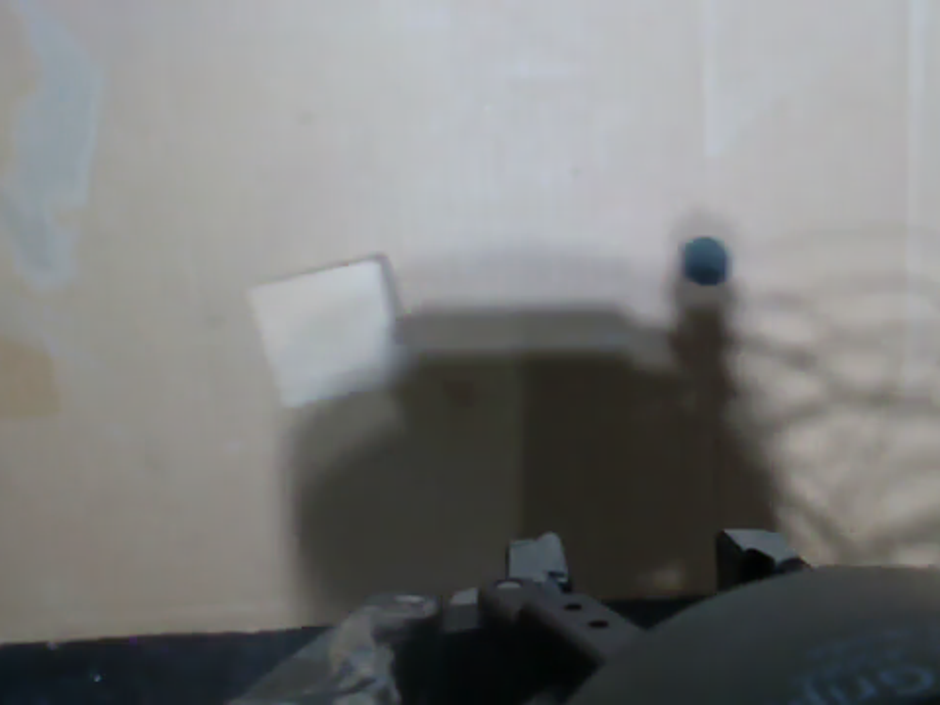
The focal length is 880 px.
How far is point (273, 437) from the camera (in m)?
0.39
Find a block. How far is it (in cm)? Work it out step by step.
Location: (324, 329)
Opposite edges: (265, 349), (397, 314)
Size in the image = √((397 - 265)² + (349 - 314)²) = 137 px
Real size ≈ 5.2 cm
Distance from the camera = focal length · real size / size in the image = 880 · 5.2 / 137 = 33.4 cm
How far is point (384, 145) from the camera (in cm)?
37.4
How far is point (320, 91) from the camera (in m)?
0.37
